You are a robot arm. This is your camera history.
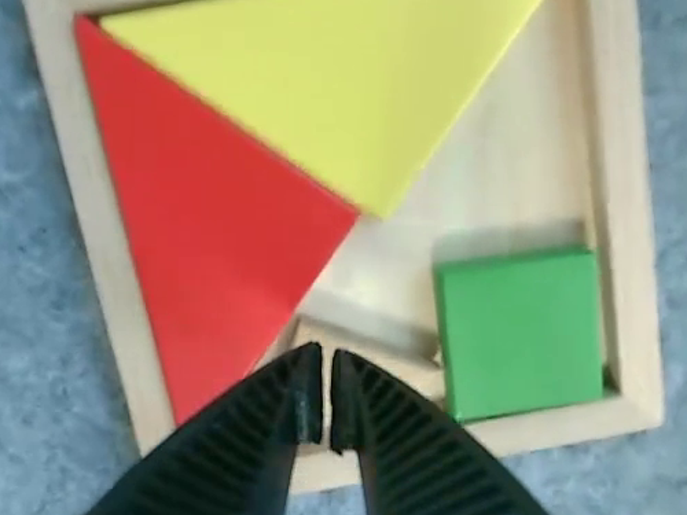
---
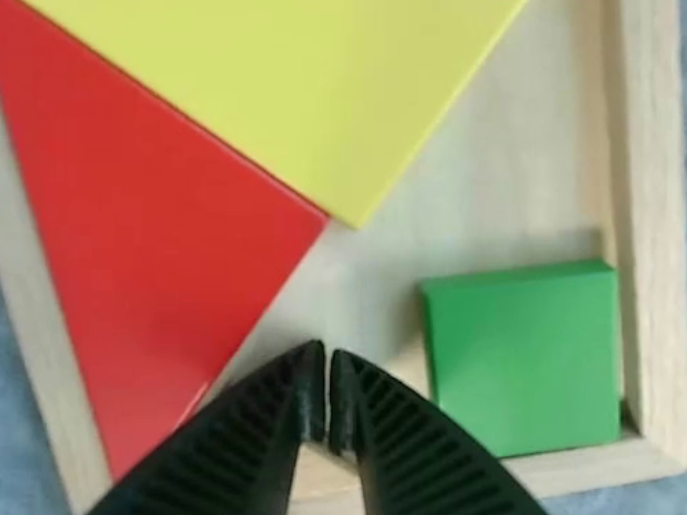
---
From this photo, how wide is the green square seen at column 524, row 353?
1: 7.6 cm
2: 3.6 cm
2
